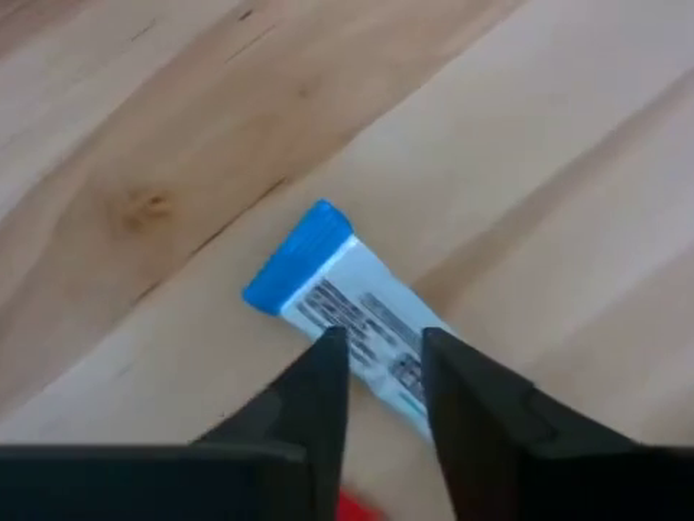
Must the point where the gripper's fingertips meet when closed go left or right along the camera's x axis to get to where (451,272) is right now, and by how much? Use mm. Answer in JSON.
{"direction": "right", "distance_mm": 22}

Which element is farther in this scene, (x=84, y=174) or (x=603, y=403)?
(x=603, y=403)

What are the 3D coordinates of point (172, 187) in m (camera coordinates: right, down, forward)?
(-0.047, -0.020, 0.126)

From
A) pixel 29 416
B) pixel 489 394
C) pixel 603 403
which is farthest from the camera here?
pixel 603 403

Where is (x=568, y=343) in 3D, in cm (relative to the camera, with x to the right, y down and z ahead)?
(7.2, 2.7, 15.2)

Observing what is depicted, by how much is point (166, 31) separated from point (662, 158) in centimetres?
14.5

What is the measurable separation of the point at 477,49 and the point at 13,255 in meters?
0.137

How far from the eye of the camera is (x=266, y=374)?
143mm

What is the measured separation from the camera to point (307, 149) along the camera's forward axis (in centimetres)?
12.8

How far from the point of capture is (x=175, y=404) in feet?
0.465

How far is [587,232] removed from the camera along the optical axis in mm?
144

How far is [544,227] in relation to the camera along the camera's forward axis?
142 mm

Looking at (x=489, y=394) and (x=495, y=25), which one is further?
(x=495, y=25)

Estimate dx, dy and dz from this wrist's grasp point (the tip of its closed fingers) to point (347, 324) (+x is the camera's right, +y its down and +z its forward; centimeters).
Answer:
(-0.9, -0.3, 1.7)

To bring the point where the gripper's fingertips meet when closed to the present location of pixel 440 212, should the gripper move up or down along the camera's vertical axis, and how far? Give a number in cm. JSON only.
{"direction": "up", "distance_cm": 3.4}

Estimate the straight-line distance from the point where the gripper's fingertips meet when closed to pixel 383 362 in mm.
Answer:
23

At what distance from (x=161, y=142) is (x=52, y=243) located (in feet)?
0.134

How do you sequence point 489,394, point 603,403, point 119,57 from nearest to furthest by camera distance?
1. point 489,394
2. point 119,57
3. point 603,403

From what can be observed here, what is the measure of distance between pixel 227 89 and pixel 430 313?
82 mm

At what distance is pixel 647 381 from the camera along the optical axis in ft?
0.524

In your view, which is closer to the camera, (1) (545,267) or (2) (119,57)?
(2) (119,57)

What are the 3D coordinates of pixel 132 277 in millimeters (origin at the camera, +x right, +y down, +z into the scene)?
(-60, 5, 131)

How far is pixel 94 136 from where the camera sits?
0.121 meters

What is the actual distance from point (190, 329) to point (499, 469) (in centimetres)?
9.9

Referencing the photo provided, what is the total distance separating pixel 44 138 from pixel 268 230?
0.062m

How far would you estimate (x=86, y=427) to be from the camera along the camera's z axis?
140 mm

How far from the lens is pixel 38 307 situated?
130 millimetres
